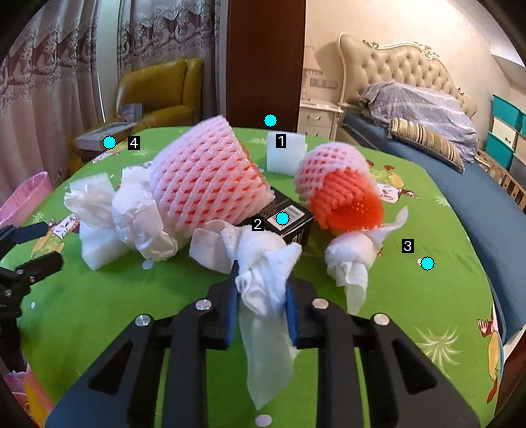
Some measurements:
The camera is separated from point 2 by 6 inches.
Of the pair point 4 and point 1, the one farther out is point 4.
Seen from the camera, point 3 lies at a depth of 6 inches.
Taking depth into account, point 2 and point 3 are 7 inches apart.
